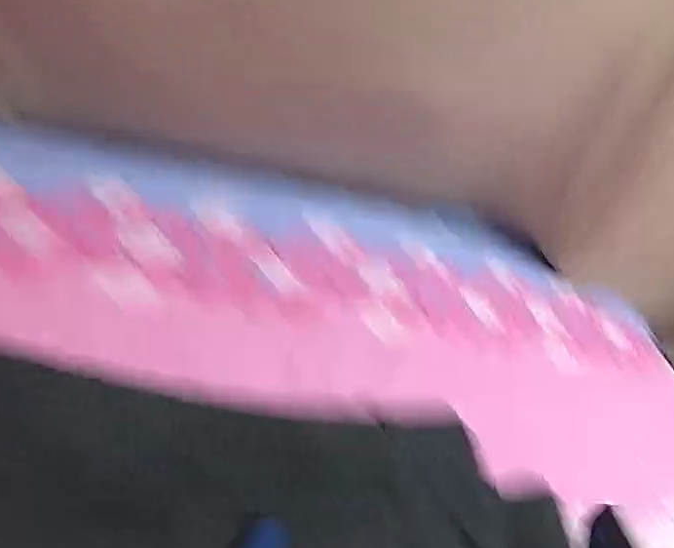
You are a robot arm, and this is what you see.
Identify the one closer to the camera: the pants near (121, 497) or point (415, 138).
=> the pants near (121, 497)
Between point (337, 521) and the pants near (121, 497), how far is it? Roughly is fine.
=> 10 centimetres
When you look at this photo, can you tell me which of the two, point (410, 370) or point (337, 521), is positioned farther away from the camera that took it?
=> point (410, 370)
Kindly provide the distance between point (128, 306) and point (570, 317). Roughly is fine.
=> 45 centimetres
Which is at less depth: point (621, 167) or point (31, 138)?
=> point (31, 138)
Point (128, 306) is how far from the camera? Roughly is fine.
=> 36 centimetres
